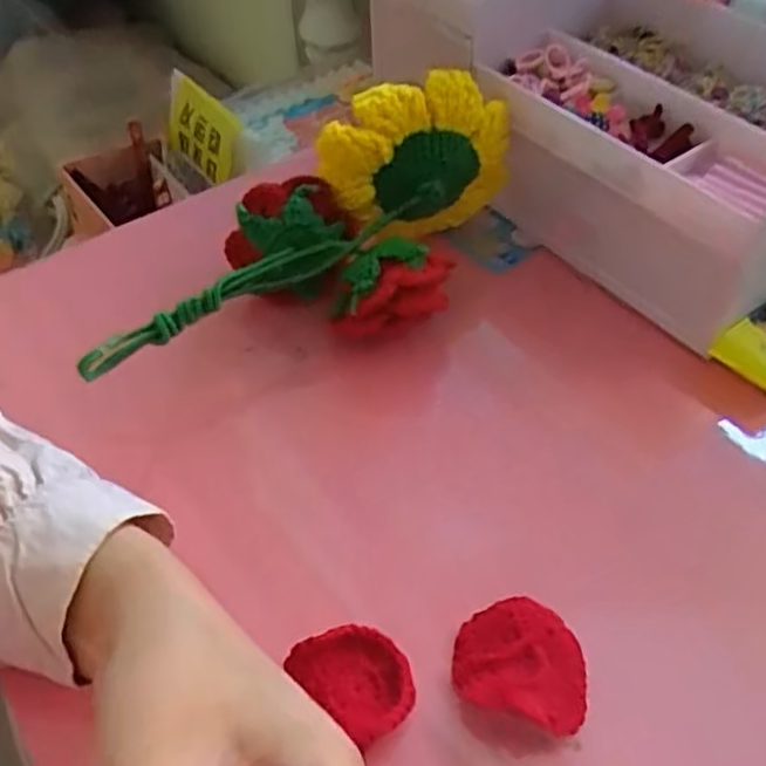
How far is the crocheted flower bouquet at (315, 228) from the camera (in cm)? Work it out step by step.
Edge pixels: (101, 375), (431, 71)
Actual size ≈ 22.6 cm
Apparent size = sqrt((431 - 101)^2 + (375 - 71)^2) = 449 px
Focal length ≈ 760 px
Distance = focal length * actual size / apparent size = 760 * 22.6 / 449 = 38.3 cm
